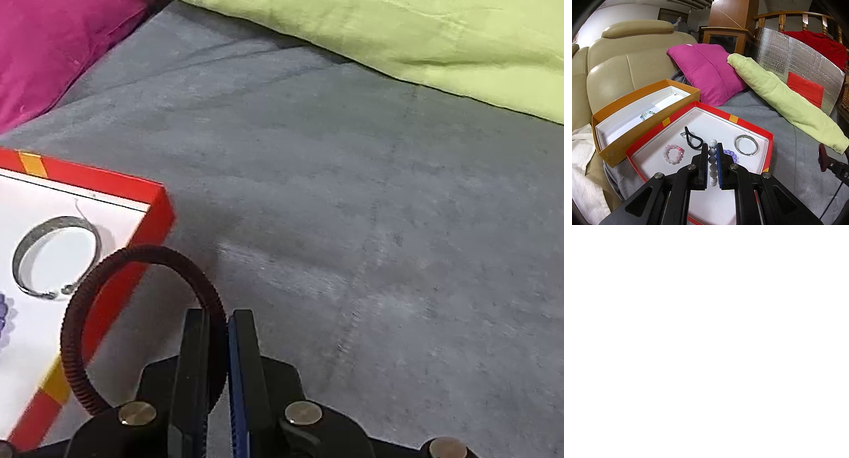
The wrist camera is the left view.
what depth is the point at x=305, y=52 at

17 inches from the camera.

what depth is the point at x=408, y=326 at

10 inches from the camera.

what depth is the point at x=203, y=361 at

4 inches from the camera.

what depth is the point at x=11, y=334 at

10 inches from the camera.

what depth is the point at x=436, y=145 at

13 inches from the camera.

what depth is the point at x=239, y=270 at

11 inches from the camera.

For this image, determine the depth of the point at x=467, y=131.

Roughly 14 inches from the viewpoint.

